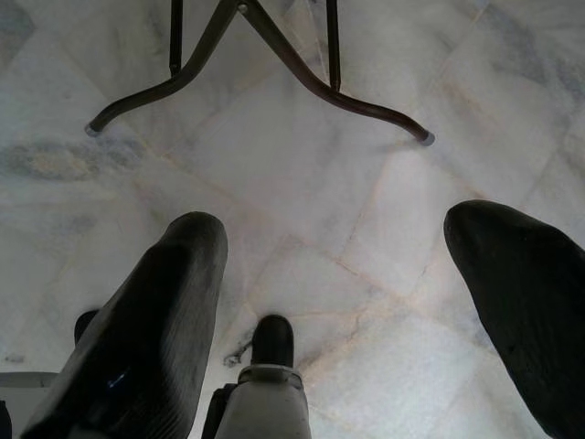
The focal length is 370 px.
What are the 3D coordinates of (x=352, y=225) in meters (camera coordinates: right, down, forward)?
(0.107, 0.017, 0.678)

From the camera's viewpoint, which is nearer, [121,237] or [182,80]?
[182,80]

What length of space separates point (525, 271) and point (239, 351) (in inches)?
24.66

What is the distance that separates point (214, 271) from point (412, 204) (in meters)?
0.65

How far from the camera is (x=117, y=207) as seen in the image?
670mm

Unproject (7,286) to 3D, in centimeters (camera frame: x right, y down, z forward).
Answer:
(-50.3, 12.3, 64.5)

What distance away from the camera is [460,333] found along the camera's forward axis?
2.160ft

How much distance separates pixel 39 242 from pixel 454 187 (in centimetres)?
76.9

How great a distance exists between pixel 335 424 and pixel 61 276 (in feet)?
1.78

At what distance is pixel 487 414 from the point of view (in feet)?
2.11

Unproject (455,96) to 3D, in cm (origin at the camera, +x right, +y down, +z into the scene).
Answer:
(32.2, -23.8, 73.1)

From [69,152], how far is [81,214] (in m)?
0.12

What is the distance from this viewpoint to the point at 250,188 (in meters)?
0.68

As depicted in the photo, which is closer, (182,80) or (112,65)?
(182,80)

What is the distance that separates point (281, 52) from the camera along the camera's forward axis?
0.45 m

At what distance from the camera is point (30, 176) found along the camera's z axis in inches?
26.55

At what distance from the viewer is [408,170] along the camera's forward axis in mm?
698

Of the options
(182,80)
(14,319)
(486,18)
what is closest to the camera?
(182,80)

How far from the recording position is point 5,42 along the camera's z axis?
71.7 cm

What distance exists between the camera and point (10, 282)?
64.6 centimetres

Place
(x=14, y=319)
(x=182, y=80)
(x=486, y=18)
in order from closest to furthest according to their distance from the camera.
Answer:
1. (x=182, y=80)
2. (x=14, y=319)
3. (x=486, y=18)

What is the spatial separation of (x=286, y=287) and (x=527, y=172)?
1.697ft

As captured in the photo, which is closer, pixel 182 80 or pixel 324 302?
pixel 182 80
